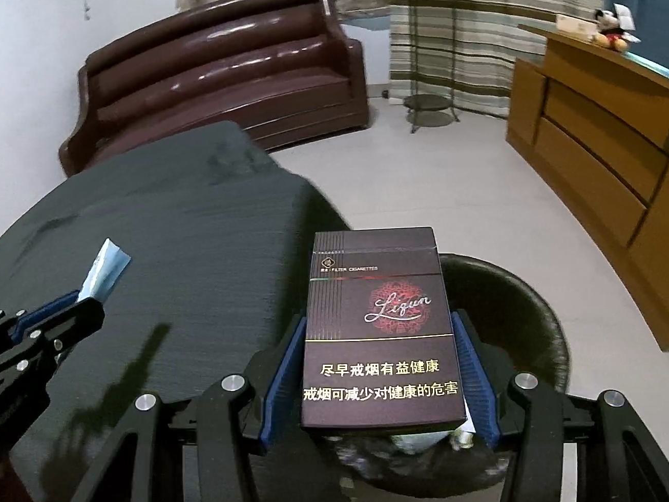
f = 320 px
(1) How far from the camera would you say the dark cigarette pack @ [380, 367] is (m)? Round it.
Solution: About 0.10 m.
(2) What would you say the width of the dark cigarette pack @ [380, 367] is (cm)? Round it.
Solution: Looks like 5 cm.
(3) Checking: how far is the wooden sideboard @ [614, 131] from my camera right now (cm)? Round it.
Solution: 75 cm from the camera.
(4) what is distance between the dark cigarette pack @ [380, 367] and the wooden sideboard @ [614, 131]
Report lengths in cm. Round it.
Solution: The distance is about 107 cm.
